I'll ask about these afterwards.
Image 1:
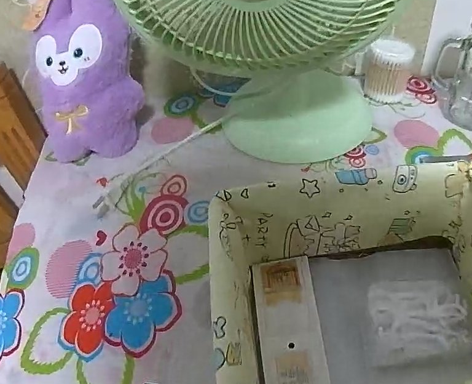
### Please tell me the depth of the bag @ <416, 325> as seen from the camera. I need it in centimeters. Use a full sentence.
The estimated depth of the bag @ <416, 325> from the camera is 22.9 cm.

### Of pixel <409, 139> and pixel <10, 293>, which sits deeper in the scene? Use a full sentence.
Comparing pixel <409, 139> with pixel <10, 293>, the object at greater depth is pixel <409, 139>.

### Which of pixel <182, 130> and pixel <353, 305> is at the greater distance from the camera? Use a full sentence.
Of pixel <182, 130> and pixel <353, 305>, the camera is farther from pixel <182, 130>.

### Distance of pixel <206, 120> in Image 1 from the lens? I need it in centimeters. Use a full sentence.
The distance between the lens and pixel <206, 120> in Image 1 is 46.5 cm.

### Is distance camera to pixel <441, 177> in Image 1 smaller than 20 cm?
No

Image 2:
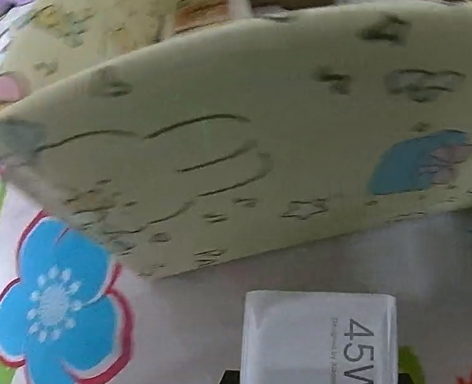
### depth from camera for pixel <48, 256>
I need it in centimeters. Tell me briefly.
Pixel <48, 256> lies at roughly 16.2 cm from the camera.

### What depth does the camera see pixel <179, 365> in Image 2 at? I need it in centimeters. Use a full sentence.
Seen from the camera, pixel <179, 365> in Image 2 lies at a depth of 12.7 cm.

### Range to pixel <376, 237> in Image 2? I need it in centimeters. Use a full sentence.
Pixel <376, 237> in Image 2 lies at roughly 13.5 cm from the camera.

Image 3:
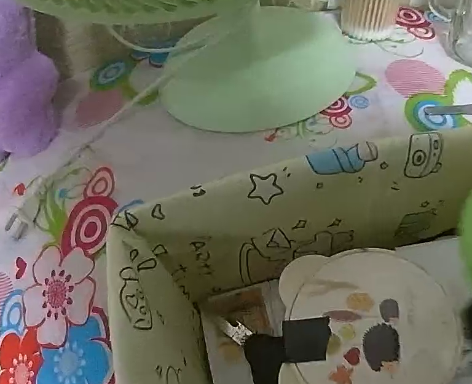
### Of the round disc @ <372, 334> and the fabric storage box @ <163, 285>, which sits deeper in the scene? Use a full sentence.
Between the round disc @ <372, 334> and the fabric storage box @ <163, 285>, the object deeper in the scene is the fabric storage box.

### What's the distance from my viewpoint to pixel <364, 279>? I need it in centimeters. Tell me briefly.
In camera coordinates, pixel <364, 279> has a depth of 14.2 cm.

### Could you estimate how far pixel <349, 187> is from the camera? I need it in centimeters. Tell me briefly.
The distance from the camera to pixel <349, 187> is 14.7 cm.

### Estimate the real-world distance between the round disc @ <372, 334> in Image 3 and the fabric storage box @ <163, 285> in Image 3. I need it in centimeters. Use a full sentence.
distance from the round disc @ <372, 334> in Image 3 to the fabric storage box @ <163, 285> in Image 3 is roughly 8.9 cm

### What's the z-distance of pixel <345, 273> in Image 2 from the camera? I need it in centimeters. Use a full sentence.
The z-distance from the camera to pixel <345, 273> in Image 2 is 13.1 cm.

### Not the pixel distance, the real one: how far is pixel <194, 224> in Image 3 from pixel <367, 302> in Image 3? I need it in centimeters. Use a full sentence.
The distance separating pixel <194, 224> in Image 3 and pixel <367, 302> in Image 3 is roughly 7.5 cm.

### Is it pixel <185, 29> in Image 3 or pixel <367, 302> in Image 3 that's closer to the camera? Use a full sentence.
In the depth comparison of pixel <185, 29> in Image 3 and pixel <367, 302> in Image 3, the closer one is pixel <367, 302> in Image 3.

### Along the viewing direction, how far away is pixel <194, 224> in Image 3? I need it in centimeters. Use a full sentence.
As far as I can tell, pixel <194, 224> in Image 3 is 14.8 cm from the camera.

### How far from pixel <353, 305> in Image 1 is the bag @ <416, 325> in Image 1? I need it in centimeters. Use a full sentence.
The segment joining the bag @ <416, 325> in Image 1 and pixel <353, 305> in Image 1 has a length of 5.4 cm.

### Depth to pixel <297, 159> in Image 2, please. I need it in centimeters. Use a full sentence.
In camera coordinates, pixel <297, 159> in Image 2 has a depth of 7.8 cm.

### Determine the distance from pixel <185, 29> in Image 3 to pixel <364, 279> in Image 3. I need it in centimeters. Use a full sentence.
The direct distance between pixel <185, 29> in Image 3 and pixel <364, 279> in Image 3 works out to 33.9 cm.

